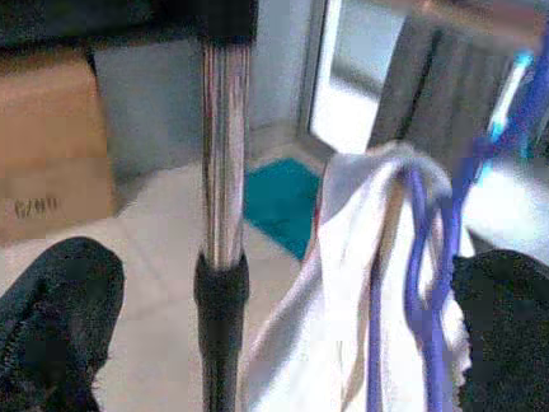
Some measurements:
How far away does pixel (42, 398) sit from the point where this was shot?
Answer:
3 inches, roughly.
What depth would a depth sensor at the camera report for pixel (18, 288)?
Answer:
Pixel (18, 288) sits about 3 inches away.
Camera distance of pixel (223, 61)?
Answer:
It's about 8 inches away.
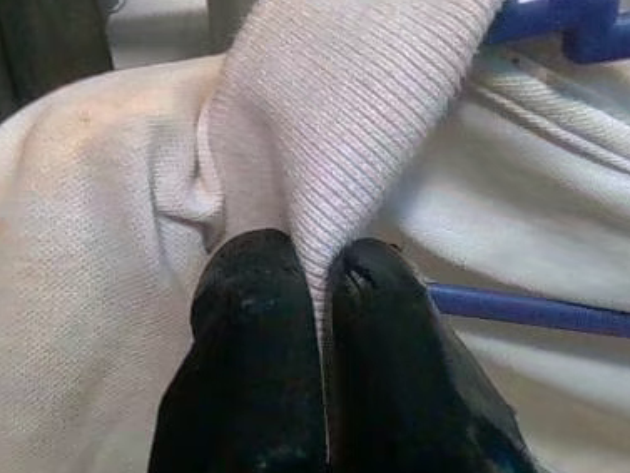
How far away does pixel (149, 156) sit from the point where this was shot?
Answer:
5 inches, roughly.
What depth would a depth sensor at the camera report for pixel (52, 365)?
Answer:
Pixel (52, 365) sits about 5 inches away.
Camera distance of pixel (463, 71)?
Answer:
It's about 4 inches away.
